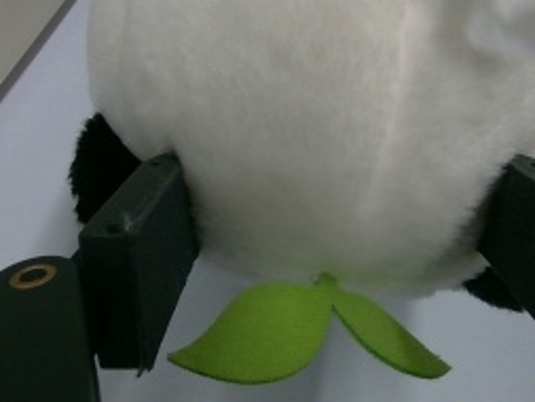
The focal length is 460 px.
**Question:** In pixel coordinates, is x of the green felt leaf at (259, 345) minus x of the panda toy at (341, 37) negative or positive?
**Answer:** negative

**Question:** Suppose this photo were printed on window glass so it reads correctly from indoors. Seen from outdoors, is the green felt leaf at (259, 345) to the left or right of the panda toy at (341, 37)?
**Answer:** right

